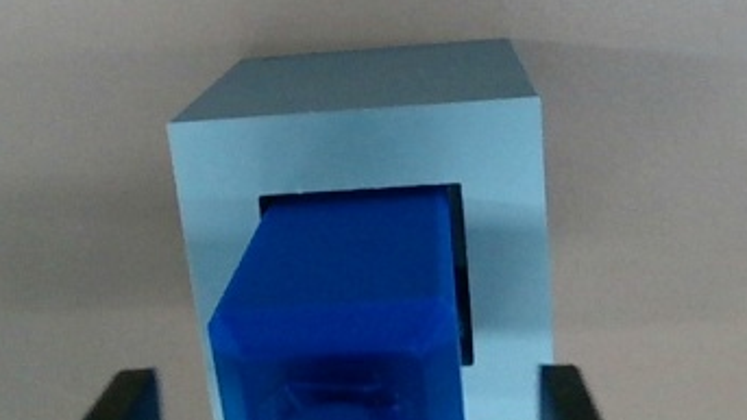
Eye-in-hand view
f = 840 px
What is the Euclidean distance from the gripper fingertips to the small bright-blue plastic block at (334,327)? Approx. 12 mm.
